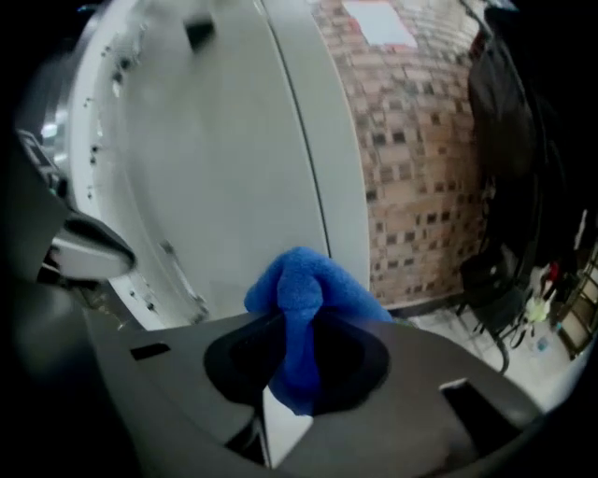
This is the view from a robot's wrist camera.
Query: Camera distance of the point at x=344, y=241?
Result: Depth: 108 mm.
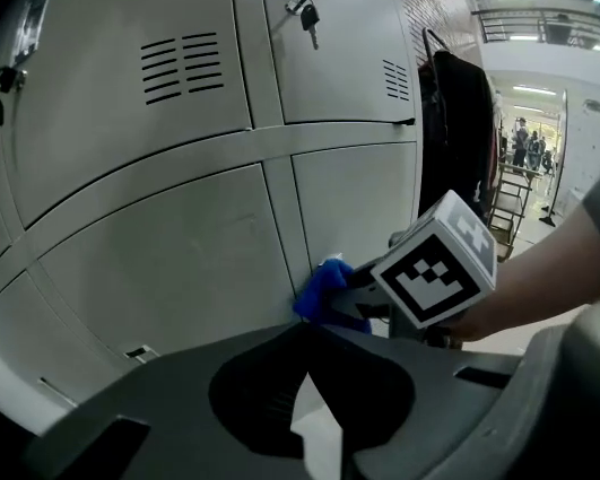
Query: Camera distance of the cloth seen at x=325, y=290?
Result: Depth: 230 mm.
